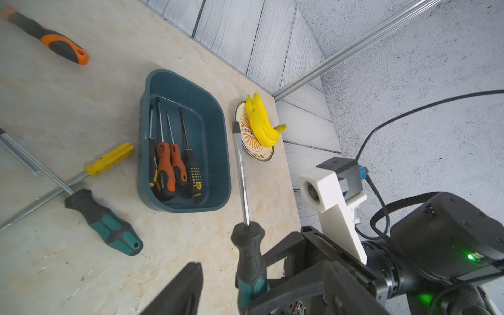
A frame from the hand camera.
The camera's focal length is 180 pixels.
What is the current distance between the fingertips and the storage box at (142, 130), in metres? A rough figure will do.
0.28

